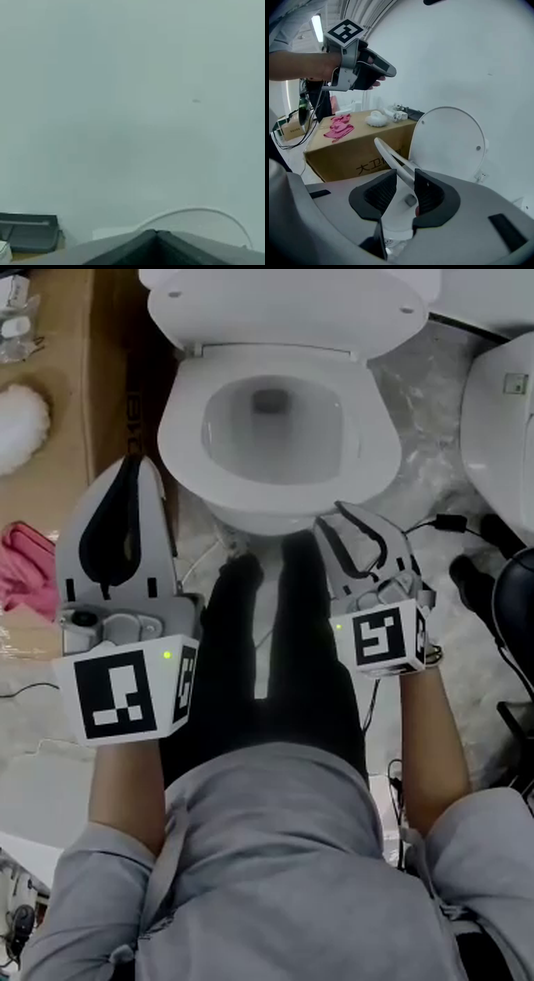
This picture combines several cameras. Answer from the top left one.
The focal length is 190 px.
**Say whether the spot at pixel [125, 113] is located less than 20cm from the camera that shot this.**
No

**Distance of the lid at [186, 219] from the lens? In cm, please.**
It's about 30.7cm away.

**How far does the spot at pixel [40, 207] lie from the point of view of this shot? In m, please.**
The camera is 0.476m from the spot at pixel [40, 207].

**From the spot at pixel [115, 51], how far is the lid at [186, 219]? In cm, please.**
The distance is about 43.0cm.

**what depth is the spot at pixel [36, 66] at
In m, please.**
Depth: 0.454m.

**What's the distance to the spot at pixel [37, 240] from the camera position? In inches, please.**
It's 16.4in away.

